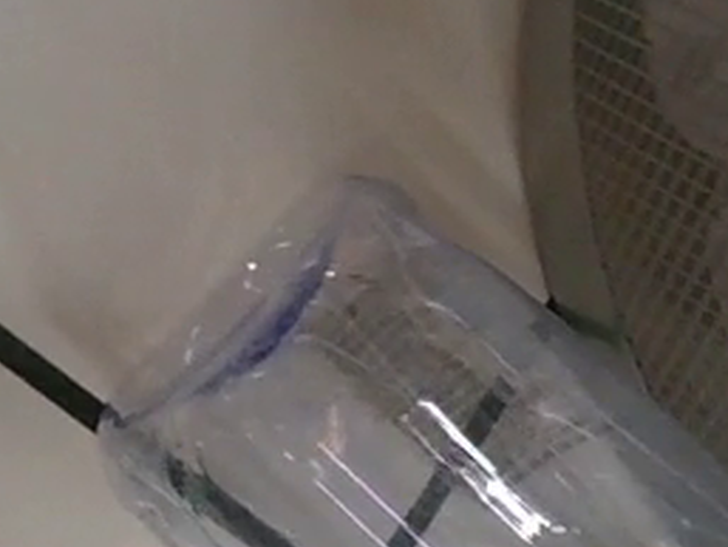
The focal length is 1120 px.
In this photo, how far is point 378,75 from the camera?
0.174 meters

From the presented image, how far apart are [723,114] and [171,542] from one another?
0.090m

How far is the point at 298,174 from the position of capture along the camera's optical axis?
167mm

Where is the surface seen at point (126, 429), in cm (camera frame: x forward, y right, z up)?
(15.1, -3.2, -2.1)

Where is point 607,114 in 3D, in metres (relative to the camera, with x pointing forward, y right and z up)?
(0.158, 0.034, 0.022)

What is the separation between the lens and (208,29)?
6.49 inches

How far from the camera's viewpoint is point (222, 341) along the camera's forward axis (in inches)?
6.21

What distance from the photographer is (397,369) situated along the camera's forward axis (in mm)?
162

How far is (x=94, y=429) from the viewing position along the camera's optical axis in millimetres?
149

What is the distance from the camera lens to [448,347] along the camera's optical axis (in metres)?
0.165

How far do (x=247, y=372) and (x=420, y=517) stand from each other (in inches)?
1.34

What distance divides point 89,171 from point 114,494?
1.71 inches

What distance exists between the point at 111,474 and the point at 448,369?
50mm

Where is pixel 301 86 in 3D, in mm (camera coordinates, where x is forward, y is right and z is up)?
(169, -9, 27)

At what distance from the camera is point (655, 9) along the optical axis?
0.147m

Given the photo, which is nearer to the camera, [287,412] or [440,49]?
[287,412]

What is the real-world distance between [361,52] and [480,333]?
4.6 centimetres

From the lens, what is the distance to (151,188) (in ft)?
0.517

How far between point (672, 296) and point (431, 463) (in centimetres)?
4.3
